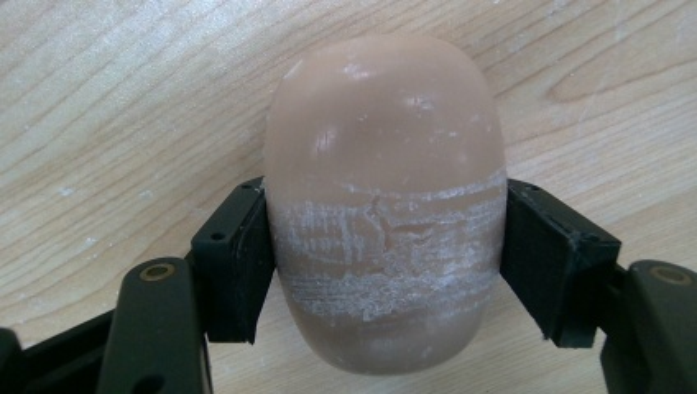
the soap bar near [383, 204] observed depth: 0.066 m
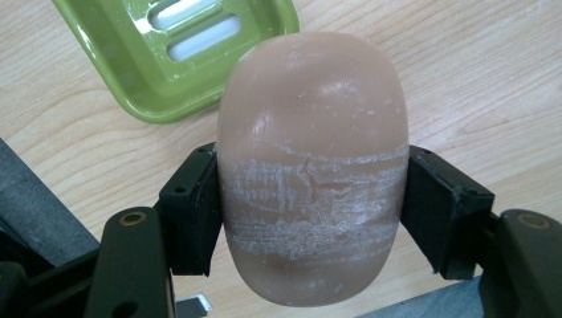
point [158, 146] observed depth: 0.186 m
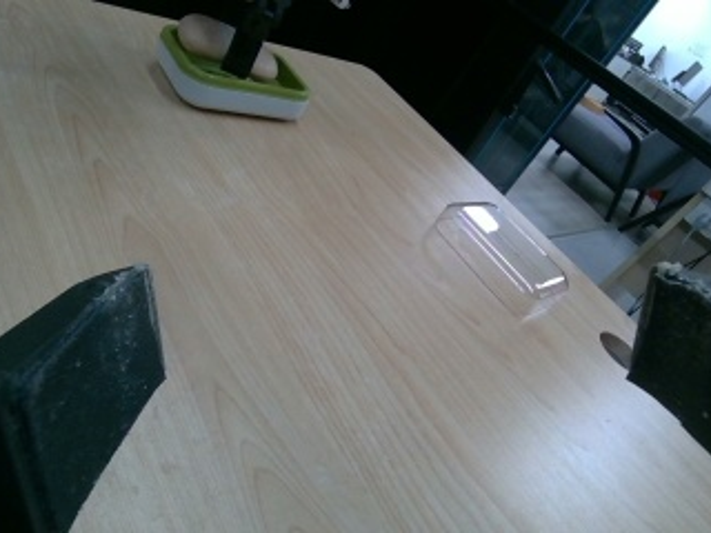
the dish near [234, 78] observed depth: 0.432 m
